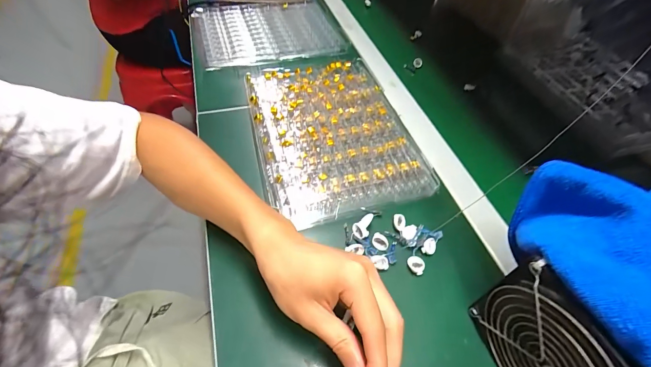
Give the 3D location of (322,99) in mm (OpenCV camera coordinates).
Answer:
(-4, -125, 465)

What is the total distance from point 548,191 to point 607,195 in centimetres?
4.1

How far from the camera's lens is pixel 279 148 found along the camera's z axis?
40.1cm

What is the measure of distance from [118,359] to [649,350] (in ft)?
1.668

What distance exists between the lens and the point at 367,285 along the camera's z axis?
22.7 centimetres

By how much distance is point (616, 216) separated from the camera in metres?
0.201

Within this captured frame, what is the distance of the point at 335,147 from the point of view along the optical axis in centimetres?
40.5

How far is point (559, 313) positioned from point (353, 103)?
0.342 meters

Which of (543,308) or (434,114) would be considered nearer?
(543,308)

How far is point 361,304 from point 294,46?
477 millimetres

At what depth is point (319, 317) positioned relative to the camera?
0.240 metres

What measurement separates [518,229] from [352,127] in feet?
0.771

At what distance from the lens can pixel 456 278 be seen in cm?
33.6

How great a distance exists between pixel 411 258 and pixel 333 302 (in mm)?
128

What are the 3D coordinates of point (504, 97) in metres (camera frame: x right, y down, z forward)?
(0.324, -0.155, 0.558)

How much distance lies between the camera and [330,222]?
0.361 m

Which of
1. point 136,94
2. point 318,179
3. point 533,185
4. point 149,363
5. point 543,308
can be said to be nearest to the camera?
point 543,308

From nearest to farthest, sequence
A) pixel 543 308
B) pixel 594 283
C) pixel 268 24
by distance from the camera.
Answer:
pixel 594 283, pixel 543 308, pixel 268 24

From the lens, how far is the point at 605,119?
47.1 centimetres

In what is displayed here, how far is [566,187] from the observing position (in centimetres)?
23.4

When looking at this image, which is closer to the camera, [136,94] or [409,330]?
[409,330]

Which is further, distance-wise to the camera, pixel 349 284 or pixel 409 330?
pixel 409 330

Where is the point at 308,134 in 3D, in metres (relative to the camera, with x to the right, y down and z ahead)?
(-0.022, -0.064, 0.413)
